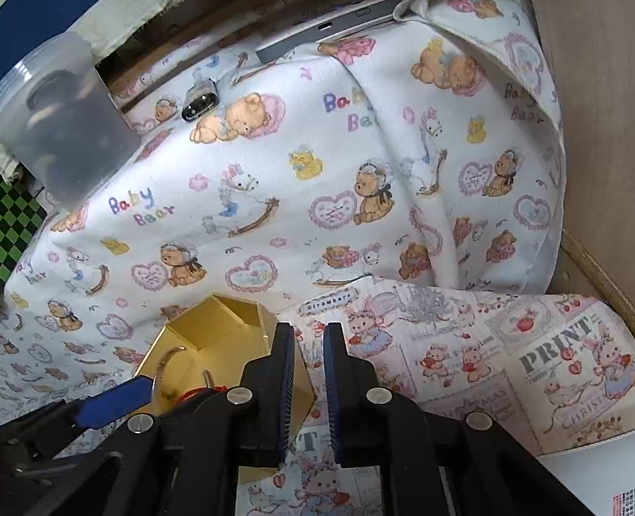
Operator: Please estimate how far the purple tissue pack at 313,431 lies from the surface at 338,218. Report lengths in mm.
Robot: I can't spot any purple tissue pack.
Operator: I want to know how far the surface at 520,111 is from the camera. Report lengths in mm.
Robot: Somewhere near 162 mm.
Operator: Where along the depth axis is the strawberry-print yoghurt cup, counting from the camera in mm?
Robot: I don't see the strawberry-print yoghurt cup anywhere in the frame.
